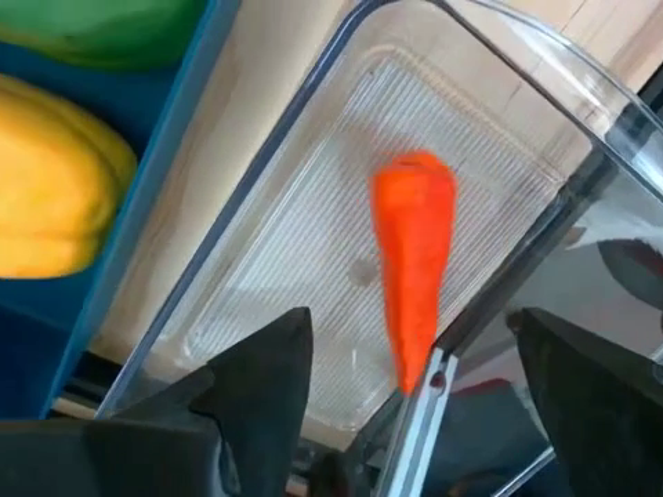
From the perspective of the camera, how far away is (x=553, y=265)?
0.256 m

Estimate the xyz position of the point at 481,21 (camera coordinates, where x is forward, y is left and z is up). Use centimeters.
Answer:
(11.0, -3.8, 5.7)

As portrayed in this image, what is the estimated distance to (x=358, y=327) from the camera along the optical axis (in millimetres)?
279

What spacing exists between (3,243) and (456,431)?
0.839ft

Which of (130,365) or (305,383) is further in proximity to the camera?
(130,365)

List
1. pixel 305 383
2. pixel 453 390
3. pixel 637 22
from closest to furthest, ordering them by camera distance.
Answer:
pixel 305 383 → pixel 637 22 → pixel 453 390

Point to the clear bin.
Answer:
[647,164]

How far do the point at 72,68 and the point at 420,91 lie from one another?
0.160m

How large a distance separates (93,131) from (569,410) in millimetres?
201

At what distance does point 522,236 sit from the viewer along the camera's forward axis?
9.80 inches

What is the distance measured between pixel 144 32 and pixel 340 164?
10.8 cm

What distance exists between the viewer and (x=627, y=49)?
0.669ft

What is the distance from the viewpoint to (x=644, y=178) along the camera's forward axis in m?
0.126

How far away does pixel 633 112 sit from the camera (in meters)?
0.121

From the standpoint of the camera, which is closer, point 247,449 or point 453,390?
point 247,449

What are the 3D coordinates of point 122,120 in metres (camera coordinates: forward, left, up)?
(0.222, 0.098, 0.060)

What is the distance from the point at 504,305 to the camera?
0.269 metres

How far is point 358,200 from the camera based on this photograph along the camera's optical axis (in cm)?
24.2
